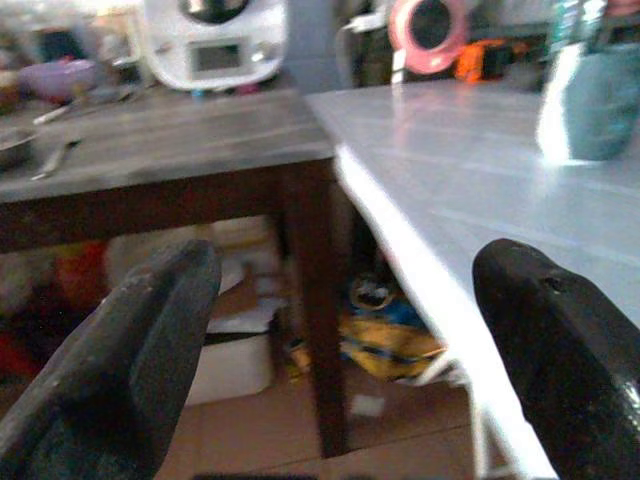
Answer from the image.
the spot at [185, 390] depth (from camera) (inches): 3.1
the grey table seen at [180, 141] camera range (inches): 21.3
